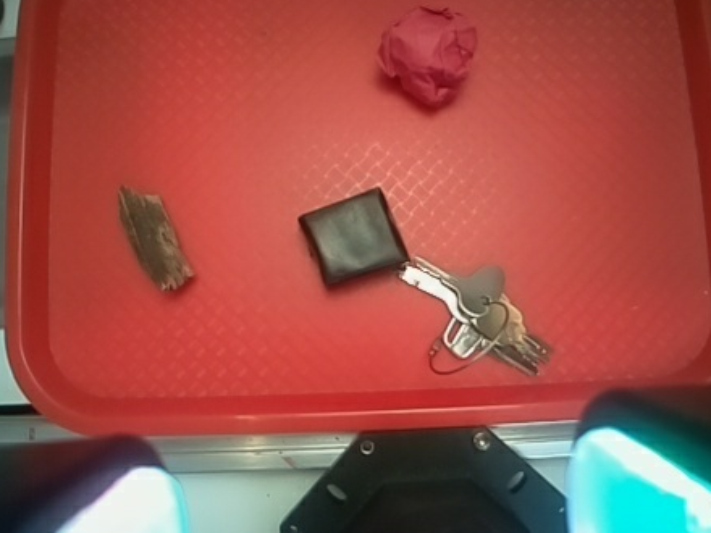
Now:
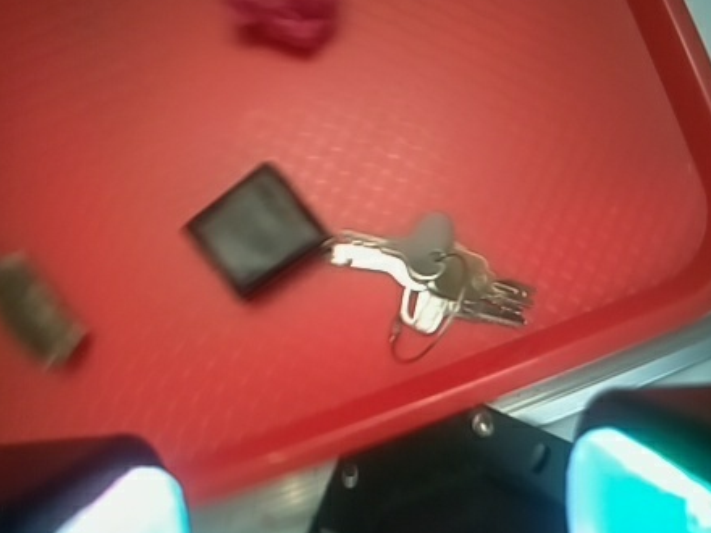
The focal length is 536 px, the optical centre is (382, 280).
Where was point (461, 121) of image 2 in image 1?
[535, 201]
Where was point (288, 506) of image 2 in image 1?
[309, 459]
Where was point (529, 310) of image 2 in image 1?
[543, 365]
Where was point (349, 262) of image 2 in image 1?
[416, 283]
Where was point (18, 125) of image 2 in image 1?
[188, 95]
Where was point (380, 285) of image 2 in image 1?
[434, 308]
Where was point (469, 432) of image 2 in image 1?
[470, 443]
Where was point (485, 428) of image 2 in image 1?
[483, 444]
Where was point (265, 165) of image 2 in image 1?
[377, 189]
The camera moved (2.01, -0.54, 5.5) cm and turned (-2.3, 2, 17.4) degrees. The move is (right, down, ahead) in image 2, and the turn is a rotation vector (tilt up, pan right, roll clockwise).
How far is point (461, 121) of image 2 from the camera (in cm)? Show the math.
Match in image 1: (535, 201)
Lens distortion: small
With the camera's turn undone = (535, 201) rotated by (2.3, -2, -17.4) degrees = (483, 140)
Shift in x = 483 − 461 = 22 px
Pixels from centre = 483 − 382 = 101 px
Depth = (focal length × move right − pixels from centre × move ahead) / shift = (536 × 2.01 − 101 × 5.5) / 22 = (1077.36 − 555.5) / 22 = 521.86 / 22 = 23.7 cm
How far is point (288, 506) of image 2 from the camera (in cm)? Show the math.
Match in image 1: (309, 459)
Lens distortion: small
With the camera's turn undone = (309, 459) rotated by (2.3, -2, -17.4) degrees = (344, 453)
Shift in x = 344 − 288 = 56 px
Pixels from centre = 344 − 382 = -38 px
Depth = (focal length × move right − pixels from centre × move ahead) / shift = (536 × 2.01 − (-38) × 5.5) / 56 = (1077.36 − (-209)) / 56 = 1286.36 / 56 = 23.0 cm
